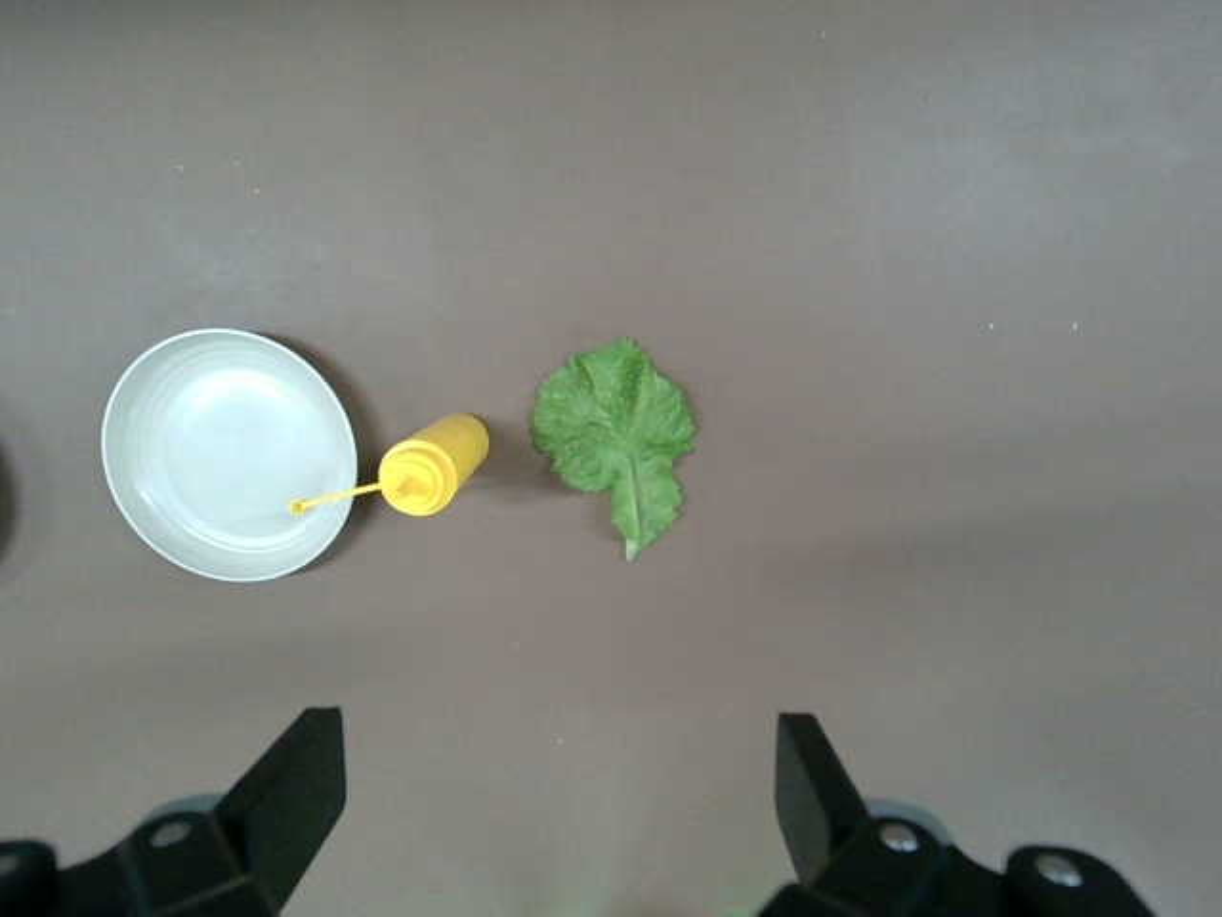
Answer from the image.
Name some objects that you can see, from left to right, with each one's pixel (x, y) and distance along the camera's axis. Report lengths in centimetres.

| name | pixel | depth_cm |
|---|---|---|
| white plate | [209, 438] | 58.2 |
| yellow squeeze bottle | [421, 474] | 44.0 |
| green leaf | [606, 419] | 56.8 |

